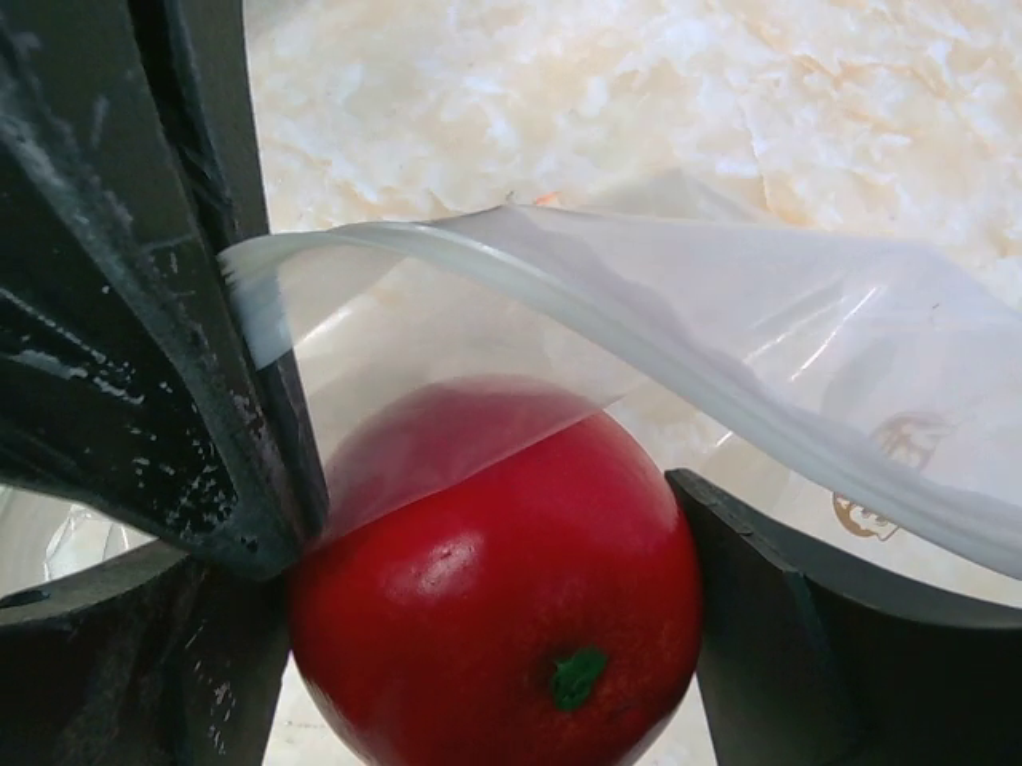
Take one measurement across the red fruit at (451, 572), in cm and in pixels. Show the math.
True span ~ 6.9 cm
Edges: (294, 572), (697, 572)
Apparent span = 697 - 294 = 403 px
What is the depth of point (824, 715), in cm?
7.5
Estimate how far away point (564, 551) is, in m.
0.094
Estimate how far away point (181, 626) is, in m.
0.081
